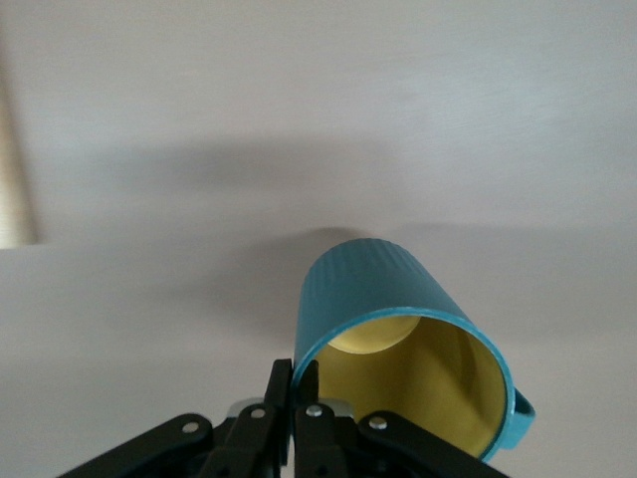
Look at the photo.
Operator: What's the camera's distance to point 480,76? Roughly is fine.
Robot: 0.24 m
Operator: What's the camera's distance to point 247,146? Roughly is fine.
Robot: 0.27 m
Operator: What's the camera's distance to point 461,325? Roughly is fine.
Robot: 0.14 m
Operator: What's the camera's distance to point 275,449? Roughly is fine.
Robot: 0.11 m
